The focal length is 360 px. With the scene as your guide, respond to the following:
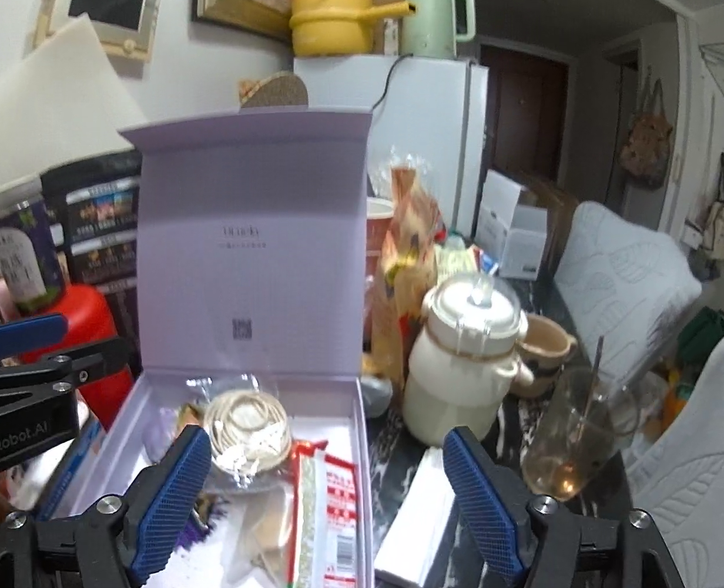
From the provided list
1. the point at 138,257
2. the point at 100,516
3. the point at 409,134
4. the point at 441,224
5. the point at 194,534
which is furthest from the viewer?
the point at 409,134

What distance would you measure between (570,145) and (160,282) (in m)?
3.75

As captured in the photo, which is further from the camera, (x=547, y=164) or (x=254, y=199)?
(x=547, y=164)

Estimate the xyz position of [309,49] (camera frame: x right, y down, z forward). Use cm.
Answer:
(-11.6, -64.6, 78.3)

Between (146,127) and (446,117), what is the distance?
2.492 feet

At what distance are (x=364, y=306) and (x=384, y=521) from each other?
0.626ft

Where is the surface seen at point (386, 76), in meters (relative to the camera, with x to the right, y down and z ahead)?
(0.075, -0.556, 0.802)

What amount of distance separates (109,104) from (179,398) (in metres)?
0.45

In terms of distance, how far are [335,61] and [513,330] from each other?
0.85 metres

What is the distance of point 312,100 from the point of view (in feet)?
2.85

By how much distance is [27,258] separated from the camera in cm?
19.9

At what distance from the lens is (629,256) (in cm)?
52.6

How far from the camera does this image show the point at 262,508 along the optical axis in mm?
230

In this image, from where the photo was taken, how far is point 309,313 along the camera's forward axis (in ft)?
1.06

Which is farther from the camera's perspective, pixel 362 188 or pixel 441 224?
pixel 441 224

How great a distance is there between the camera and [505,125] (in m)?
3.17

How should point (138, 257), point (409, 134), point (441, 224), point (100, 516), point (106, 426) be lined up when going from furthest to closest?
point (409, 134) > point (441, 224) > point (138, 257) > point (106, 426) > point (100, 516)

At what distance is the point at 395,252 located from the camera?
0.34 m

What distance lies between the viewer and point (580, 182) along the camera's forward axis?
2.82 meters

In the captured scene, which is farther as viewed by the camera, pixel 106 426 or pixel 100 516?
pixel 106 426

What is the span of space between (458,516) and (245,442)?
7.60 inches

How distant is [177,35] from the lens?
504 millimetres

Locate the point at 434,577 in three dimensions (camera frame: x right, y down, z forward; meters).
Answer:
(0.063, 0.215, 0.212)
